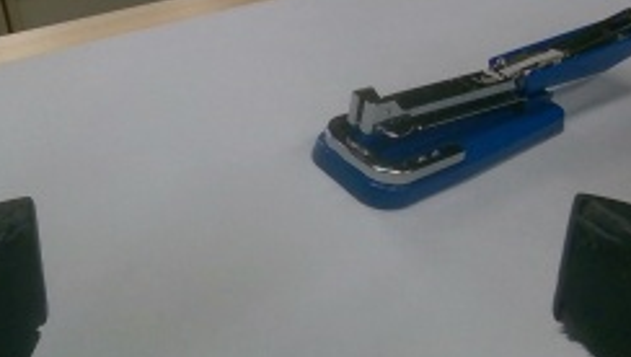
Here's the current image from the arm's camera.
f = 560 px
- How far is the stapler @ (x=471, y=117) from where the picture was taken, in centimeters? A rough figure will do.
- 28 cm
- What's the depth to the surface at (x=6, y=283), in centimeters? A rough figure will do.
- 7 cm
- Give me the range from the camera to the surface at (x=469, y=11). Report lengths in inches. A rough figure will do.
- 18 in
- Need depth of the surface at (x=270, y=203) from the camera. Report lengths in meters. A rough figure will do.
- 0.25 m
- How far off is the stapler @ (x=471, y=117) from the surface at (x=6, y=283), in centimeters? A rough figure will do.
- 24 cm
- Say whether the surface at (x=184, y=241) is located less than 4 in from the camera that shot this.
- no
